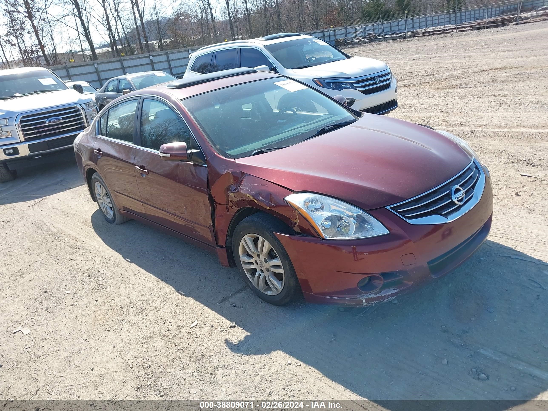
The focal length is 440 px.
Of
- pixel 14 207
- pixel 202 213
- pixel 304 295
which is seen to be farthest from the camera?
pixel 14 207

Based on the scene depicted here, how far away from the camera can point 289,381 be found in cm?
286

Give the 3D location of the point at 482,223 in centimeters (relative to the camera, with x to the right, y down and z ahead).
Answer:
(158, 14, 332)

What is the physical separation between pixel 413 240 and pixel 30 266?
4.38 meters

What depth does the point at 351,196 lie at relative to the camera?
2.99 metres

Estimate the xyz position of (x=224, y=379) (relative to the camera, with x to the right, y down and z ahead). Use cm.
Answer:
(-33, 117, 296)

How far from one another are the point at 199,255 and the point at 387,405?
2.73m

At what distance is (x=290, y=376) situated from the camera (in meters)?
2.90

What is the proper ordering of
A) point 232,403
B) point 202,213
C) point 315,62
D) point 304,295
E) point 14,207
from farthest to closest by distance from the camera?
point 315,62, point 14,207, point 202,213, point 304,295, point 232,403

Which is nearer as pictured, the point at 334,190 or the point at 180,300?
the point at 334,190

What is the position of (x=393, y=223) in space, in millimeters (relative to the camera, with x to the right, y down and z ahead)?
(787, 117, 2881)

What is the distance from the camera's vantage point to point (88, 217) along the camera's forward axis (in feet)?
21.2

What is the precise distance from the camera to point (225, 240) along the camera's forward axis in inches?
149

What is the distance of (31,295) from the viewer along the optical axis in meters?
4.47

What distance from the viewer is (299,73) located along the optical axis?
8.92 meters

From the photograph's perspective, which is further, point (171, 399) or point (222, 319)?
point (222, 319)

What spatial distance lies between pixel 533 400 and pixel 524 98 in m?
8.18

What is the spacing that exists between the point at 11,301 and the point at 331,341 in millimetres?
3307

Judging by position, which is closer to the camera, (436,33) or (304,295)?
(304,295)

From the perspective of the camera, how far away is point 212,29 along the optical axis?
49094 millimetres

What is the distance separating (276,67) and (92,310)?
6.75 m

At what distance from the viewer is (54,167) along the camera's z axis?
9.92 metres

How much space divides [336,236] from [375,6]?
165ft
